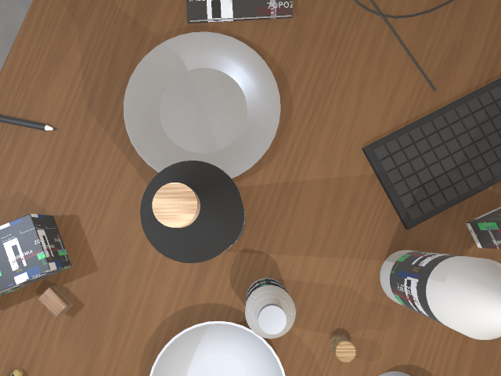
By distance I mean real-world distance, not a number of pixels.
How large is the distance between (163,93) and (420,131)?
0.373 meters

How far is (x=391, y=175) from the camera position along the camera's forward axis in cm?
56.9

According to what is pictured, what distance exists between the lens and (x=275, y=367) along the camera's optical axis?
20.55 inches

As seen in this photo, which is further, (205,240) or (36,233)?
(36,233)

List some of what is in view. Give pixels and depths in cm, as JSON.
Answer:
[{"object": "cylinder", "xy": [343, 348], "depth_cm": 52.2}, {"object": "bottle", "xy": [269, 309], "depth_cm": 43.4}]

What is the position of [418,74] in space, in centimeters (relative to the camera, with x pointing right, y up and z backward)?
(24.9, 16.8, -60.3)

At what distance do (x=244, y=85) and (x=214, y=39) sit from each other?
0.259ft

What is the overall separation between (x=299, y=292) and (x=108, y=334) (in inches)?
10.64

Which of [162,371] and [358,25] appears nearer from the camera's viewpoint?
[162,371]

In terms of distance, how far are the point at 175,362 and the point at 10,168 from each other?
361mm

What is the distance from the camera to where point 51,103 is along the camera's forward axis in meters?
0.597

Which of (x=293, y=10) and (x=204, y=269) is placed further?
(x=293, y=10)

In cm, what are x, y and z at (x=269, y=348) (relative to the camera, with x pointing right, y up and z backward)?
(2.4, -20.1, -51.0)

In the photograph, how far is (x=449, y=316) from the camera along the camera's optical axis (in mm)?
381

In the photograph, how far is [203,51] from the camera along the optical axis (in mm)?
594

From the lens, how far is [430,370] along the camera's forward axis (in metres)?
0.557

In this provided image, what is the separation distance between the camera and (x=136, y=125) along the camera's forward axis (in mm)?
577

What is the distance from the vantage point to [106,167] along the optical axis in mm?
587
